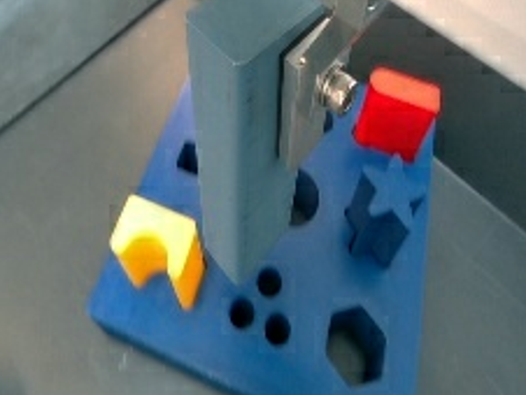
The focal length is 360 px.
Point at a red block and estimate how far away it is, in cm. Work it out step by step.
Pixel: (396, 110)
Edge pixels: (363, 101), (428, 125)
Size in the image = √((428 − 363)² + (125 − 101)²) = 69 px
Physical size ≈ 5.1 cm
Depth = focal length × physical size / size in the image = 360 × 5.1 / 69 = 26.6 cm
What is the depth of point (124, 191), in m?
0.355
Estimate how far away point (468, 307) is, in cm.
31.3
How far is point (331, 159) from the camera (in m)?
0.312
